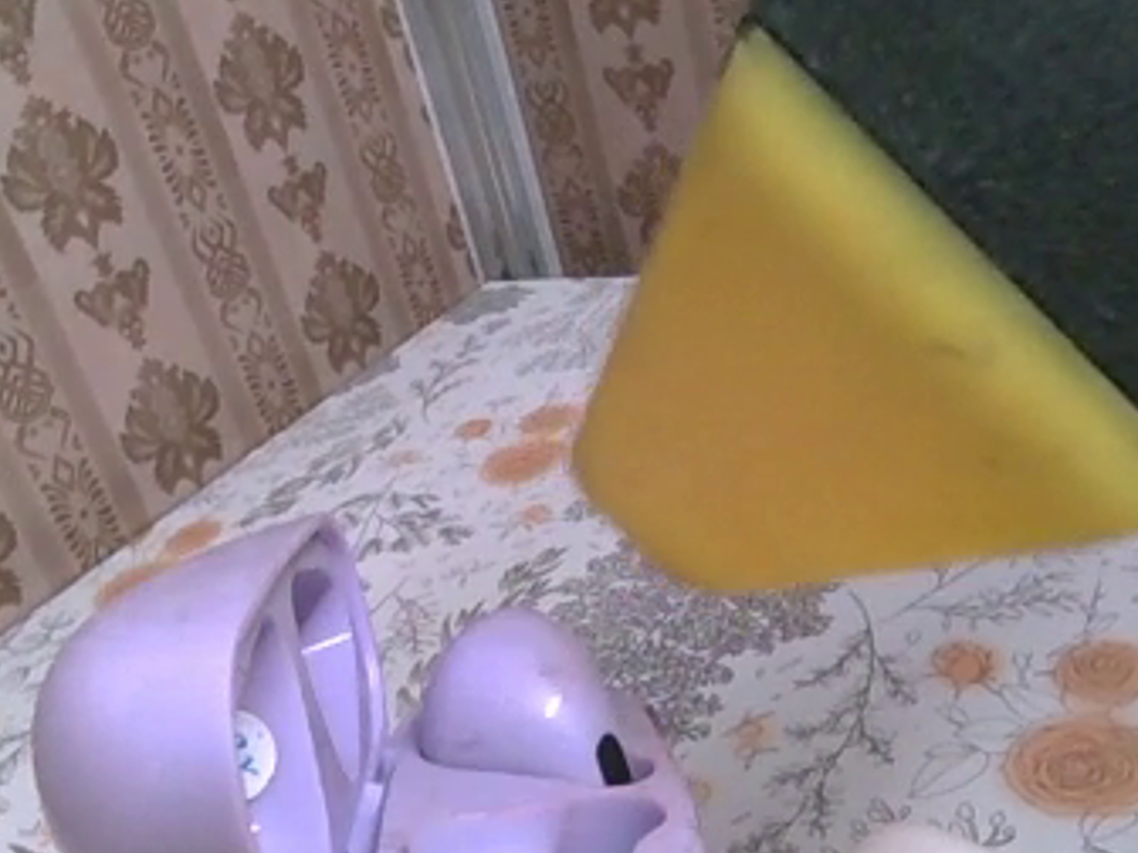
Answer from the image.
If the arm must approach the lid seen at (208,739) from the side without crossing over the earbud seen at (516,705) in the image, should it come from the right or left?
1. right 2. left
2
From the camera's spot, on which side of the lid should I tell someone to look for the earbud seen at (516,705), left or right?
1. right 2. left
1
